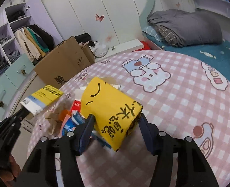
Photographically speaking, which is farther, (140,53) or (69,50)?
(69,50)

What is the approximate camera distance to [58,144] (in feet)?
0.204

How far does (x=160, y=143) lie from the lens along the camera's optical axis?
0.215 feet

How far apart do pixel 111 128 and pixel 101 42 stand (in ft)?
4.522

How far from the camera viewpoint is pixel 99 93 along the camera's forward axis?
0.124m

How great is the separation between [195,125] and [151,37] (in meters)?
1.180

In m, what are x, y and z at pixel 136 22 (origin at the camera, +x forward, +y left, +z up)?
(1.024, -0.292, 0.967)

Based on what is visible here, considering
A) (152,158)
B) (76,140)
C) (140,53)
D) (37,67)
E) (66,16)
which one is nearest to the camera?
(76,140)

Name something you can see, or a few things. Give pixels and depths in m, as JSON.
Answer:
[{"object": "pink checked cloth", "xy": [186, 107], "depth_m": 0.111}, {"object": "yellow paper pack", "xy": [108, 107], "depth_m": 0.108}]

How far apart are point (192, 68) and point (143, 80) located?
4.46 inches

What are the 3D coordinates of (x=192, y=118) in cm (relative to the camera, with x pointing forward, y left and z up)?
(9.7, -10.7, -3.5)

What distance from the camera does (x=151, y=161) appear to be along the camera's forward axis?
89 mm

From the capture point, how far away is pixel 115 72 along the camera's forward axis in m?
0.239

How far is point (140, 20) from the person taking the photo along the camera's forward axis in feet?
3.249

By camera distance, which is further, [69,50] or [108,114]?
[69,50]

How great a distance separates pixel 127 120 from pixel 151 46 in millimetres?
1226

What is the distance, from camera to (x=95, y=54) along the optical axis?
1.135m

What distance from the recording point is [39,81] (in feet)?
2.524
